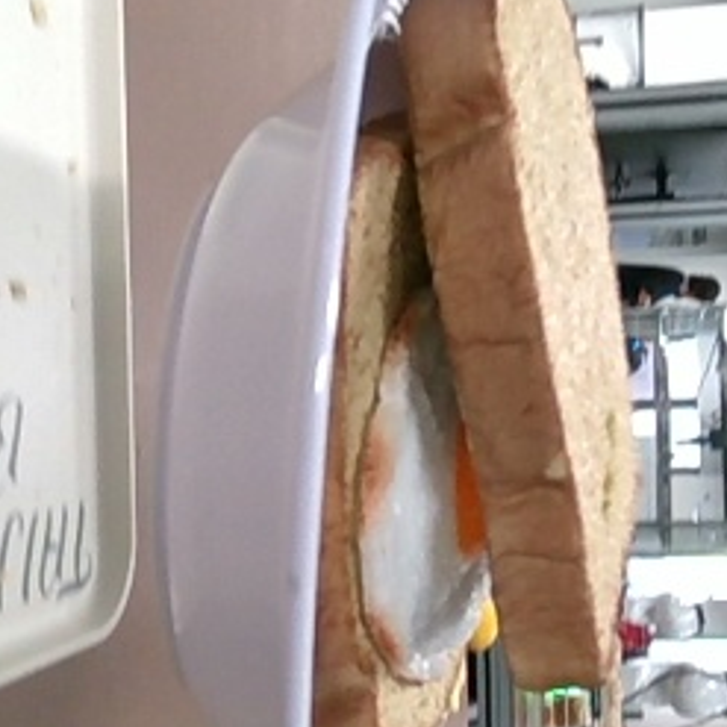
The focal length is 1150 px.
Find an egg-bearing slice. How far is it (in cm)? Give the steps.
Location: (425, 575)
Endpoints: (417, 298), (428, 681)
Apparent size = sqrt((428 - 417)^2 + (681 - 298)^2) = 383 px
Actual size: about 6.6 cm
Depth = focal length * actual size / apparent size = 1150 * 6.6 / 383 = 19.8 cm
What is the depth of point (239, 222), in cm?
17.1
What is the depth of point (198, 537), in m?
0.167
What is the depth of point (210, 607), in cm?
16.6
